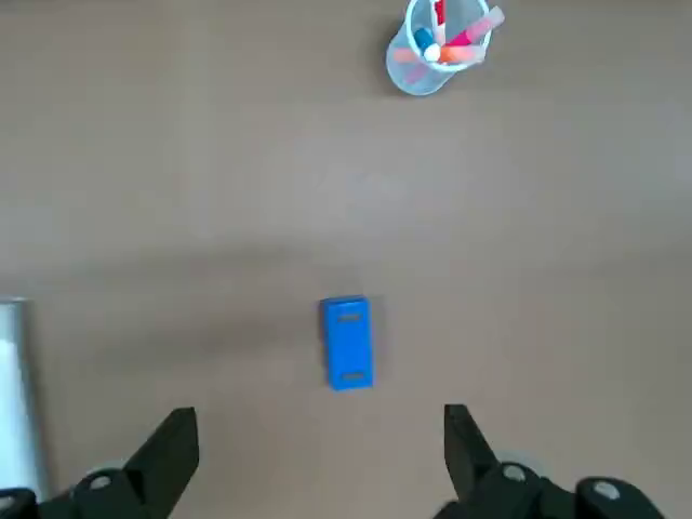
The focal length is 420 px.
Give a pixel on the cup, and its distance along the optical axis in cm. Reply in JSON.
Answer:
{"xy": [430, 66], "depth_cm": 42.7}

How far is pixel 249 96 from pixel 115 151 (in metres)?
0.17

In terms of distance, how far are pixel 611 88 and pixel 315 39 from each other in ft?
1.27

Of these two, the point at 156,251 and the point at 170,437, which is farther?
the point at 156,251

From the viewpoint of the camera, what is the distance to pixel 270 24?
49.0cm

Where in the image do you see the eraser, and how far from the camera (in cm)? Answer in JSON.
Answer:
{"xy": [350, 343], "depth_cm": 50.1}

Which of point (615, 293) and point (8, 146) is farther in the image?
point (615, 293)

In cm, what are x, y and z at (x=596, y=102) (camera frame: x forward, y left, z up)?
(54.3, -32.5, 20.8)

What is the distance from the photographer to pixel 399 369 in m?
0.55

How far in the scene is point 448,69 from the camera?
0.43 metres

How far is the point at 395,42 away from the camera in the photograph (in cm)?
47.4

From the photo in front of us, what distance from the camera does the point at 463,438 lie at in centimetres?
11.4

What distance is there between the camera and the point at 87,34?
1.540 feet

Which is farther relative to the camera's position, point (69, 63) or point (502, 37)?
point (502, 37)

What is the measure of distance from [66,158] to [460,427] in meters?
0.53

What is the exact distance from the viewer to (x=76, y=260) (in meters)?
0.49

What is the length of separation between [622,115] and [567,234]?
0.564 ft

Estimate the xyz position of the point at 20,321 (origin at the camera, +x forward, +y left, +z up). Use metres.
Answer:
(0.483, 0.381, -0.070)

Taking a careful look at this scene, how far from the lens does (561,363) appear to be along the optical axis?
57.2cm
